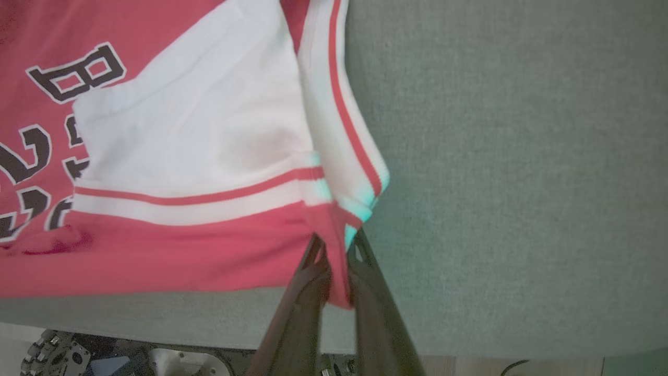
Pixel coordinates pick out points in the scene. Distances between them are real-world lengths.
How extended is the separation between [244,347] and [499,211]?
0.205 meters

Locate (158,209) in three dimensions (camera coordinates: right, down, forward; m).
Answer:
(-0.098, 0.000, 0.142)

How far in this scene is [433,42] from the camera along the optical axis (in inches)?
5.53

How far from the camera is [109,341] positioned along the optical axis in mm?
216

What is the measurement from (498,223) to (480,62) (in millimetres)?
93

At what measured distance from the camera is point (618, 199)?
0.475 ft

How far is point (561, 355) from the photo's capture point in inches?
6.43

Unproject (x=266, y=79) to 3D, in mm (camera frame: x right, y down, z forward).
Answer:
(-34, -65, 128)

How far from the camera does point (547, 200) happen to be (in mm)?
148

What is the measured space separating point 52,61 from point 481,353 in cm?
33.7

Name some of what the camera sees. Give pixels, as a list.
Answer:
- garment [156, 251]

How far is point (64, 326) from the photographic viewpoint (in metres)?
0.218

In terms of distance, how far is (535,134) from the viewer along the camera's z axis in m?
0.143

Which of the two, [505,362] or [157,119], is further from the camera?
[505,362]

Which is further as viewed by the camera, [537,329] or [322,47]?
[537,329]

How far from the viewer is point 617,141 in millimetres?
140

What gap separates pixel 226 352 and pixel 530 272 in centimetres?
22.5
